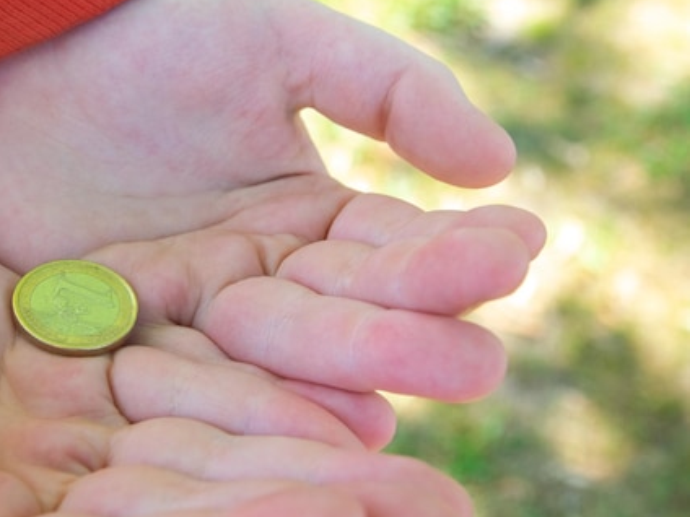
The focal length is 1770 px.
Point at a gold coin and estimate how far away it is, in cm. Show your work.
Pixel: (75, 308)
Edge pixels: (12, 298), (137, 316)
Span in the image = sqrt((137 - 12)^2 + (316 - 298)^2) = 126 px
True span ≈ 2.3 cm
Depth = focal length * true span / span in the image = 1770 * 2.3 / 126 = 32.3 cm
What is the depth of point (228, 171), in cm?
34.9
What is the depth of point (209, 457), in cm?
27.8
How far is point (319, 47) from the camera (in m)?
0.33
